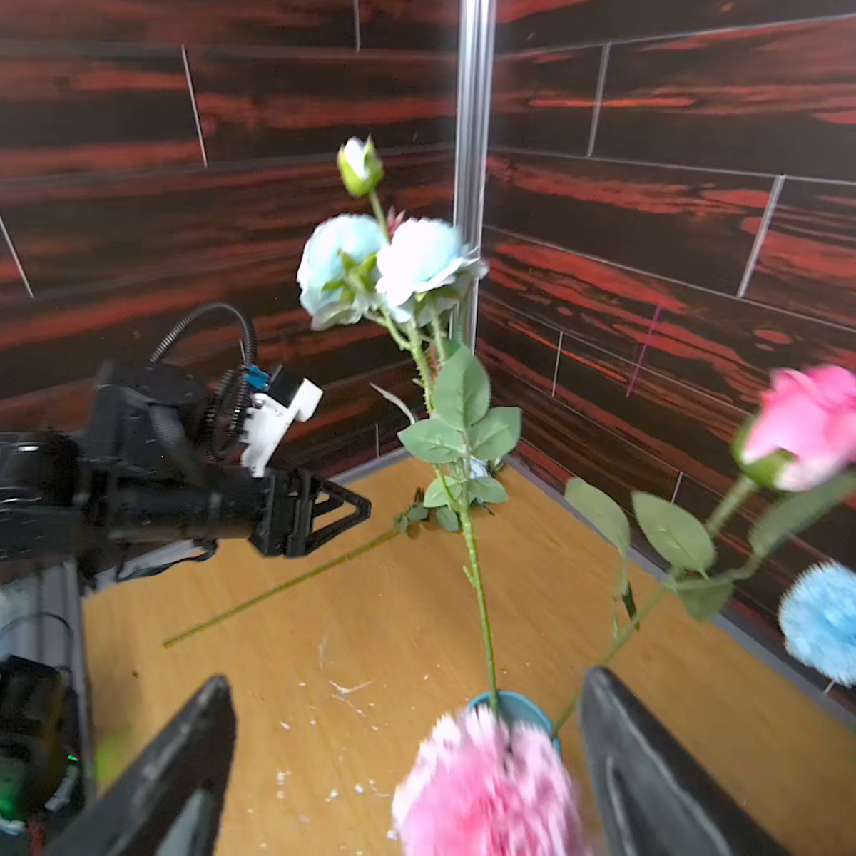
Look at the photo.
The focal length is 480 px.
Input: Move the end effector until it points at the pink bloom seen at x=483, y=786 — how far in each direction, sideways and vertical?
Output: 0.031 meters to the right / 0.101 meters down.
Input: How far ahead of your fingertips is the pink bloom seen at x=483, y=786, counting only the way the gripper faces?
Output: 0.039 meters.
